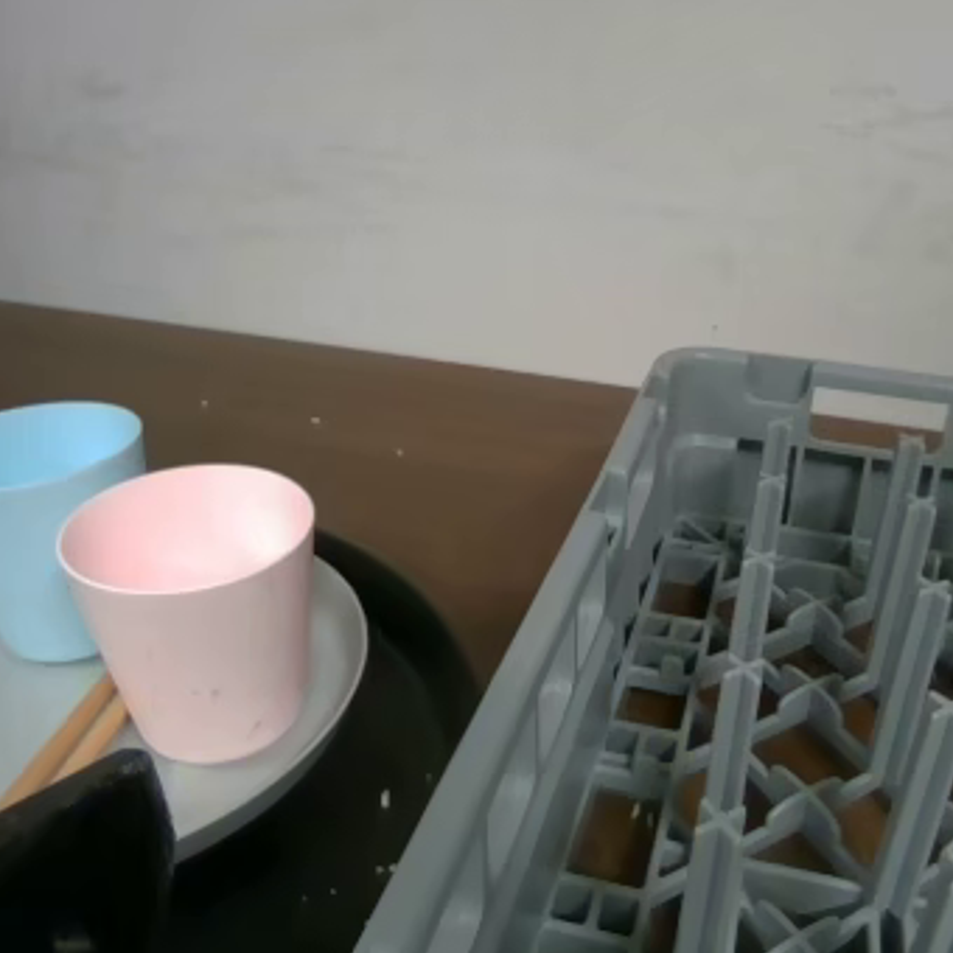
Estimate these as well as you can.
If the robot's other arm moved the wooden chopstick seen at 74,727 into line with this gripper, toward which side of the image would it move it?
Right.

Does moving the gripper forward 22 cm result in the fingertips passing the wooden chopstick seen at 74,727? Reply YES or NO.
YES.

